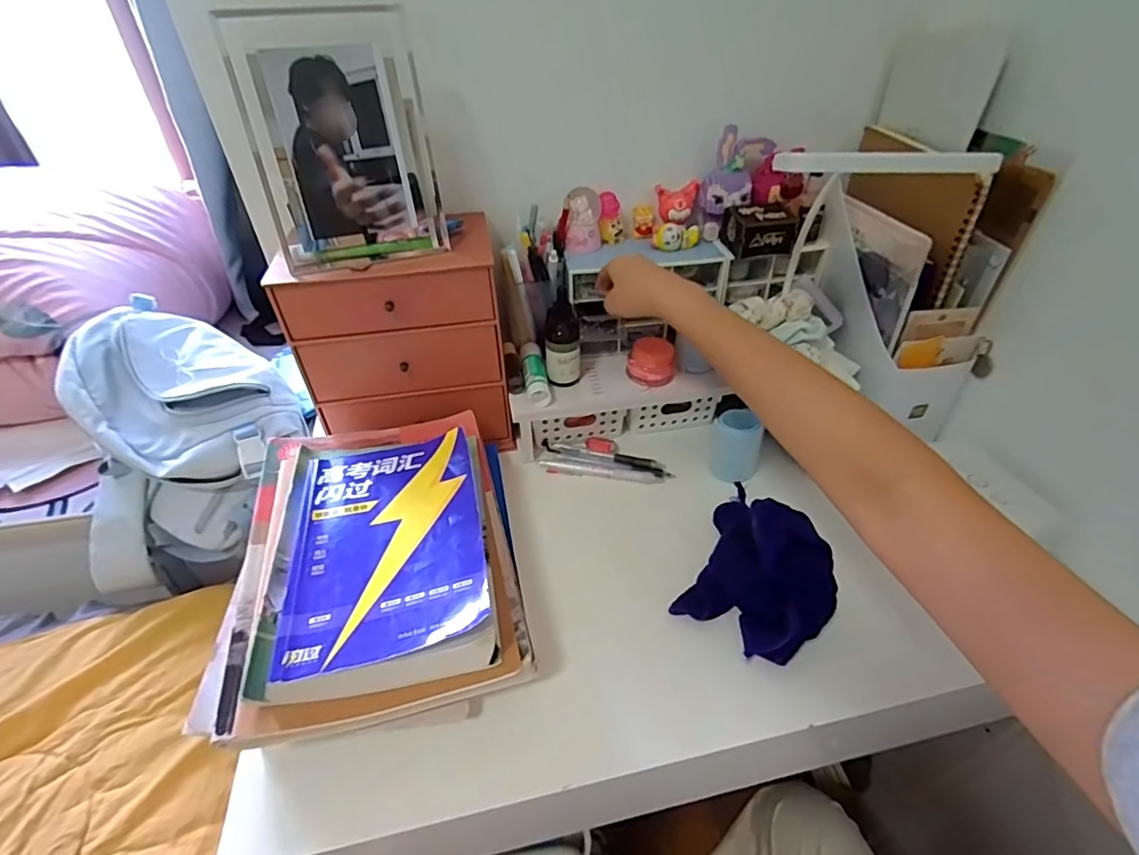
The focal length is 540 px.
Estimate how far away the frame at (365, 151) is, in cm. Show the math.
Edge pixels: (306, 10), (362, 266)
Physical size ≈ 23.1 cm
Size in the image = √((362 - 306)² + (266 - 10)²) = 262 px
Depth = focal length × physical size / size in the image = 540 × 23.1 / 262 = 47.6 cm
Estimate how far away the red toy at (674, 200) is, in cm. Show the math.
Edge pixels: (655, 189), (699, 189)
Physical size ≈ 5.4 cm
Size in the image = 699 - 655 = 44 px
Depth = focal length × physical size / size in the image = 540 × 5.4 / 44 = 66.3 cm
